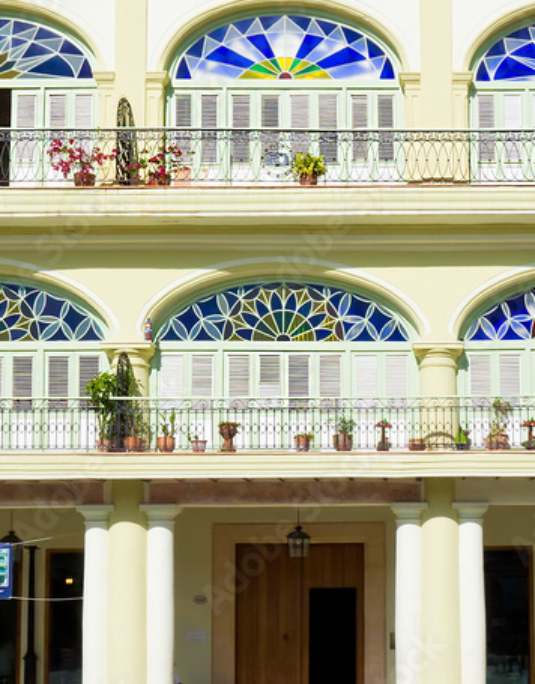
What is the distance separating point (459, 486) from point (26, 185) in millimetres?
7569

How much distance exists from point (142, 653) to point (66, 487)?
2522mm

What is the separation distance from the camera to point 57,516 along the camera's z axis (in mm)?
25949

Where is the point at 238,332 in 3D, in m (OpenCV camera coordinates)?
(-0.43, -0.13, 23.98)

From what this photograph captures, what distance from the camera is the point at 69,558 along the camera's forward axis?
1031 inches

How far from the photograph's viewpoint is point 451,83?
950 inches

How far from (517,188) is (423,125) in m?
1.89

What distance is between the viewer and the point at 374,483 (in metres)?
23.0

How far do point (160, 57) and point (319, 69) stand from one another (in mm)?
2408

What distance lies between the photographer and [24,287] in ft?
78.9

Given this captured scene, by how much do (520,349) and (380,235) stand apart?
267 cm

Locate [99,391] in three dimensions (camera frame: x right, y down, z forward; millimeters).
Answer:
(-2351, 693, 23027)

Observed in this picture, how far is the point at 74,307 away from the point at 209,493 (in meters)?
3.43

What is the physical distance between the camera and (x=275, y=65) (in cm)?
2454

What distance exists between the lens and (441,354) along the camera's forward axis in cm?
2357

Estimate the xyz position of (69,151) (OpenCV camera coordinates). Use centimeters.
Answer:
(-287, -277, 2367)

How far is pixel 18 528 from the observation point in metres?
25.9

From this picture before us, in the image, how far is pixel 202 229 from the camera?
2334 centimetres
